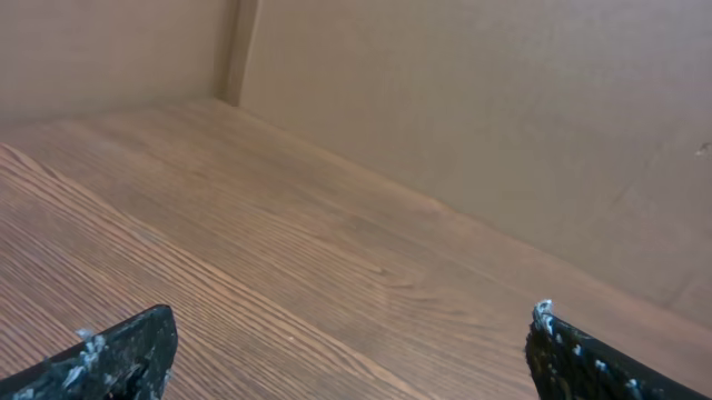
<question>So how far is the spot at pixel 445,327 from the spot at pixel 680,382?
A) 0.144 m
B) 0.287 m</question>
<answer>B</answer>
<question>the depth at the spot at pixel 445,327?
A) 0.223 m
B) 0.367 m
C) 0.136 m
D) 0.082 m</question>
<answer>B</answer>
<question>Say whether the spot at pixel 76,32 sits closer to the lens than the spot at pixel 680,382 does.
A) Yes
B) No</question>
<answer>B</answer>
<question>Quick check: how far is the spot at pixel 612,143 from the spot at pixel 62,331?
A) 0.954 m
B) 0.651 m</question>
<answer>B</answer>
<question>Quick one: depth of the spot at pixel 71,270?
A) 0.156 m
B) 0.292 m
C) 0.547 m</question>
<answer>B</answer>
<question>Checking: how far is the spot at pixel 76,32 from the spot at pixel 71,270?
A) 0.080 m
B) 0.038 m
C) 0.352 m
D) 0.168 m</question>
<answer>C</answer>
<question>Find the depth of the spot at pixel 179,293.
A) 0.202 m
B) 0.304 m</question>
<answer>B</answer>
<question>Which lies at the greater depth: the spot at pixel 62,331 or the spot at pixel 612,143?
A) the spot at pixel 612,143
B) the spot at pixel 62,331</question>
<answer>A</answer>
